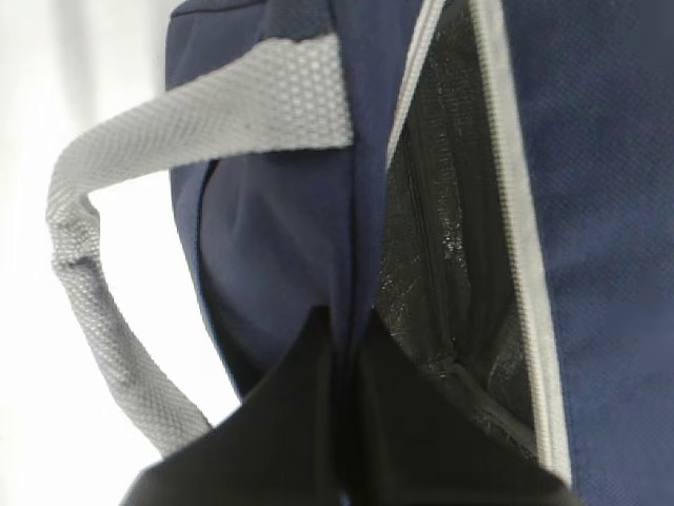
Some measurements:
**Question:** How far is the spot at pixel <51, 422> from where the picture was taken in m? Number only.
**Answer:** 0.324

**Question:** What's the spatial distance between the spot at pixel <51, 467> and the spot at pixel <150, 210> in m? Number only.
**Answer:** 0.173

**Question:** Taking depth into account, what's the distance between the spot at pixel <13, 298> and the spot at pixel <100, 54> in m? Number only.
**Answer:** 0.153

